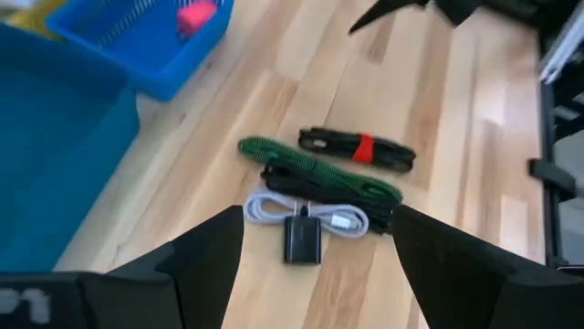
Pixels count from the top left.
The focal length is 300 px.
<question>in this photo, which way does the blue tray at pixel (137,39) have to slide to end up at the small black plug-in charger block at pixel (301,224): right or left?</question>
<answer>right</answer>
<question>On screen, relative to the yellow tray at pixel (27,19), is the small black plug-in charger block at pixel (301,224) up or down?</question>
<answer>down</answer>
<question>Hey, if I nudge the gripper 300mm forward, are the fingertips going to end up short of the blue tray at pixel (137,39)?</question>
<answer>no</answer>
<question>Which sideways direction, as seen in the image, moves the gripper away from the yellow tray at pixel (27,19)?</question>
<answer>right</answer>
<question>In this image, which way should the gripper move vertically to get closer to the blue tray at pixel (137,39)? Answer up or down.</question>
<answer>up</answer>
